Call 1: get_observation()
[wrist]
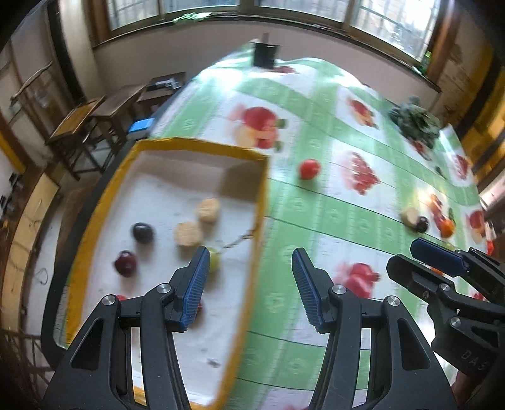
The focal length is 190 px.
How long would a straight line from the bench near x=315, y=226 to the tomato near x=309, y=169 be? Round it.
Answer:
8 centimetres
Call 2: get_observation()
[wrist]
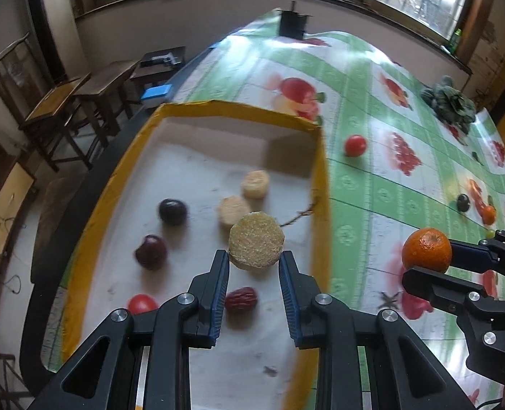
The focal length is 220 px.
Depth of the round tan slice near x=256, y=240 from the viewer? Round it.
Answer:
12 centimetres
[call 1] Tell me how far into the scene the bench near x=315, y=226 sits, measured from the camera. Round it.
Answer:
24 centimetres
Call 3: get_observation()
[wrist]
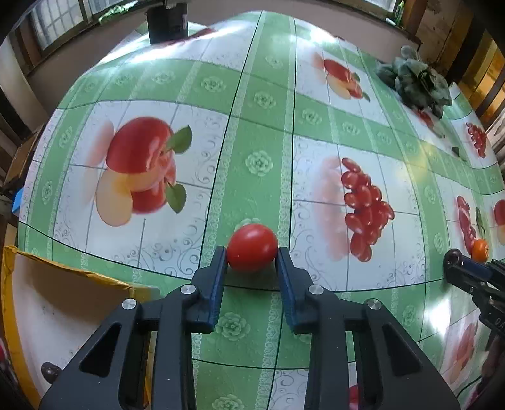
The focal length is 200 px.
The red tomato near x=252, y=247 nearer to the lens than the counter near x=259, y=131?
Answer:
Yes
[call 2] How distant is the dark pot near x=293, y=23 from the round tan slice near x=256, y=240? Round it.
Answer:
44 centimetres
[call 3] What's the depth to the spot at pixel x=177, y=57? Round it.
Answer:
15 centimetres
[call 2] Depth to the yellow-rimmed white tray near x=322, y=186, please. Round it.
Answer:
19 centimetres
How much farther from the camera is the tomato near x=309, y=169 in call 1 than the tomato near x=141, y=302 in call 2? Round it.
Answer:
11 centimetres
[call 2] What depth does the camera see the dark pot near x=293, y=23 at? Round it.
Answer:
33 centimetres
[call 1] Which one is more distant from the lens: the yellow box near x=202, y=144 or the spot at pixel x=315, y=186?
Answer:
The spot at pixel x=315, y=186
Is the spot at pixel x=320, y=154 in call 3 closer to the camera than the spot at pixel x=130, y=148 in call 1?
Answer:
Yes
